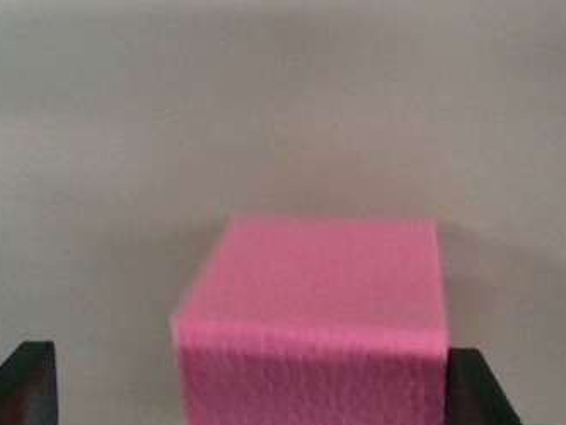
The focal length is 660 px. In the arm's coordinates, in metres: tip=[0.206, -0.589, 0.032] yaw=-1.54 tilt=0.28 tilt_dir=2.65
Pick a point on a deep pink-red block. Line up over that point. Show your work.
Deep pink-red block: at (314, 371)
Spot straight below the gripper: (251, 380)
Offset right in the image ≈ 0.018 m
Offset up in the image ≈ 0.017 m
Image right, in the arm's axes = (cos(yaw), sin(yaw)) = (cos(-1.54), sin(-1.54)) = (0.031, -1.000)
Image up, in the arm's axes = (-sin(yaw), cos(yaw)) = (1.000, 0.031)
Move = offset right · image right + offset up · image up = 0.018 · (0.031, -1.000) + 0.017 · (1.000, 0.031) = (0.018, -0.017) m
Goal = tip + move = (0.206, -0.589) + (0.018, -0.017) = (0.224, -0.606) m
Length of the move = √(0.018² + (-0.017)²) = 0.025 m
Lined up before moving (within 0.02 m)? 0.025 ≥ 0.02, so no
